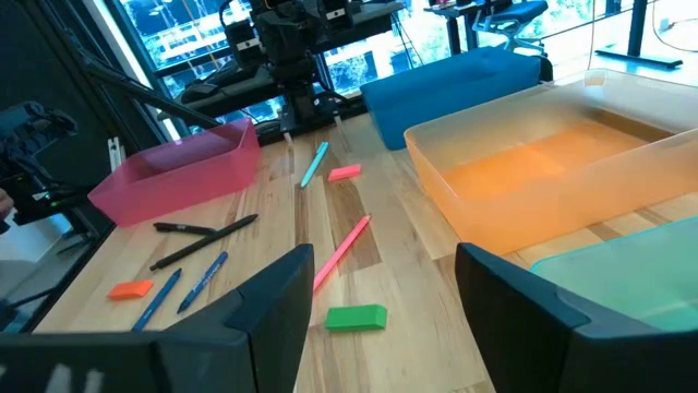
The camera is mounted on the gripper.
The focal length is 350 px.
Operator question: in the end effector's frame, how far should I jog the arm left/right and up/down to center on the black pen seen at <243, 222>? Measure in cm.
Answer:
Left: 16.3 centimetres, down: 14.3 centimetres.
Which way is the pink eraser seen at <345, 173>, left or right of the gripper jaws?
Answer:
Left.
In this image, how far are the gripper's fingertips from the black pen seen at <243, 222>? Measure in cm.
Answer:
39.9 centimetres.
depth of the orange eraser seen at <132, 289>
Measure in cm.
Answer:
40.5 centimetres.
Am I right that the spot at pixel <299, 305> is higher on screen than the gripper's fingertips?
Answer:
No.
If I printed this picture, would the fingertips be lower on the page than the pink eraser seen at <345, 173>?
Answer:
Yes.
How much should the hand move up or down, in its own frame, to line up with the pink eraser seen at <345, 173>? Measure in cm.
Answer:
Down: 9.4 centimetres.
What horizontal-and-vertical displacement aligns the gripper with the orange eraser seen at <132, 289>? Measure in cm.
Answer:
Left: 27.1 centimetres, down: 18.8 centimetres.
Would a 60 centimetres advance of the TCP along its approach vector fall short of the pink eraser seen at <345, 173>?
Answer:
No.
